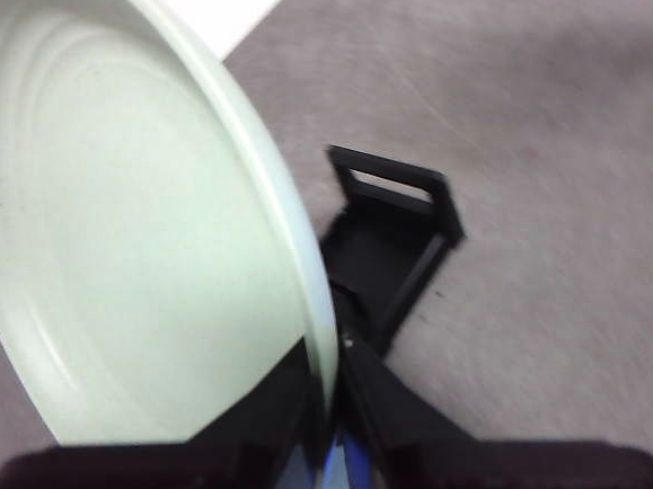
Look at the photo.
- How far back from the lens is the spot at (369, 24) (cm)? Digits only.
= 73.2
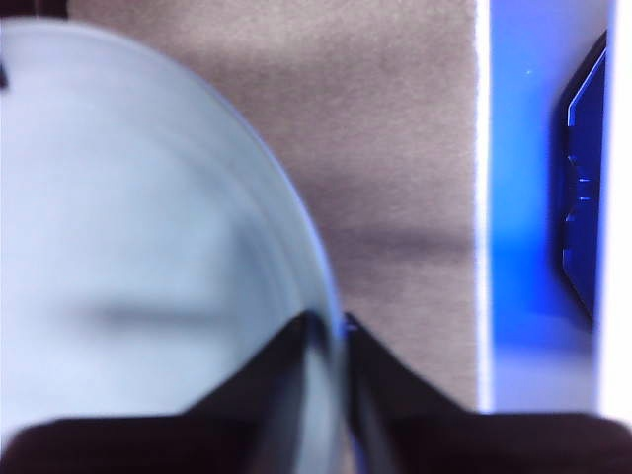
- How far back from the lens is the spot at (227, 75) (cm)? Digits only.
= 26.8
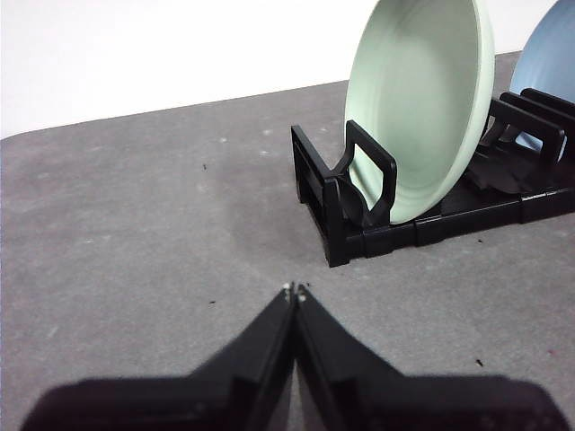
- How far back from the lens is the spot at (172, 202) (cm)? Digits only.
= 44.1
